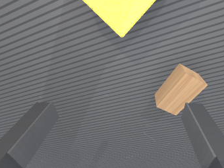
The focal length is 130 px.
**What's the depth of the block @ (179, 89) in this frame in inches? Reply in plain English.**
About 6.7 in.

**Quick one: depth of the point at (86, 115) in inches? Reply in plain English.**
Approximately 11.0 in.

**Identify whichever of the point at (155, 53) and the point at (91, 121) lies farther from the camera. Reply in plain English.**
The point at (91, 121) is further away.

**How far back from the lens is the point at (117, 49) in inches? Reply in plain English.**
Around 7.5 in.

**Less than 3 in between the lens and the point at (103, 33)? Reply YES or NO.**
NO

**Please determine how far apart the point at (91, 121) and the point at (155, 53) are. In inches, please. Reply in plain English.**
roughly 7.9 in

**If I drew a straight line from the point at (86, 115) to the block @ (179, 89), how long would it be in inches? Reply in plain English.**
About 7.6 in.

